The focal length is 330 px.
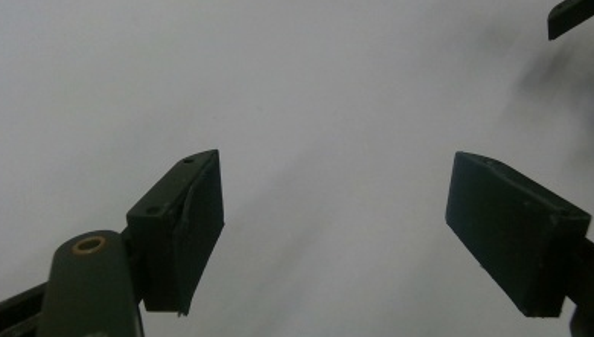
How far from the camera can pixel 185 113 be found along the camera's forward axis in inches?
8.18

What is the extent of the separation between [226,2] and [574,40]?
0.328 metres

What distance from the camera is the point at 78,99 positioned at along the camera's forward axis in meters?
0.202

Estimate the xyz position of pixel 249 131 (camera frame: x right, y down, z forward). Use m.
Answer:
(-0.030, -0.023, 0.208)

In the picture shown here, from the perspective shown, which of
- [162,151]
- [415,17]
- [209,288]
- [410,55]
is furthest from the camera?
[415,17]

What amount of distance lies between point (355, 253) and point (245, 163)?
80mm

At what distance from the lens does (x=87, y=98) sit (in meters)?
0.203

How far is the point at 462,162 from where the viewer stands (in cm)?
9.7

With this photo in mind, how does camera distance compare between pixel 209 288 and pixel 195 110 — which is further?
pixel 195 110

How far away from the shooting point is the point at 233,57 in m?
0.238

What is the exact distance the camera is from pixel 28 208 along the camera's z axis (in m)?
0.166

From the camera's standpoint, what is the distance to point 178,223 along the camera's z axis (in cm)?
7.2

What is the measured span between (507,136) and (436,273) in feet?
0.420

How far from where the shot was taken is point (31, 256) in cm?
15.5

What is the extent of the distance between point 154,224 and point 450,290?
0.534ft

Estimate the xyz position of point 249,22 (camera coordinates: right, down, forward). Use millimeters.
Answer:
(-38, -115, 260)

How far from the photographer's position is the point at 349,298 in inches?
6.52

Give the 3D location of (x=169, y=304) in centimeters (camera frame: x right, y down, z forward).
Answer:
(-2.8, 3.0, 7.3)

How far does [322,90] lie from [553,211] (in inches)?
7.15

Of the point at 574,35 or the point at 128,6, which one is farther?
the point at 574,35

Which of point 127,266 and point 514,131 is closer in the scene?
point 127,266

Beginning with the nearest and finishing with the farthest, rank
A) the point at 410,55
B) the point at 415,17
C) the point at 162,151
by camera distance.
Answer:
the point at 162,151, the point at 410,55, the point at 415,17

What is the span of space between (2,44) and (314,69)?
20.5cm
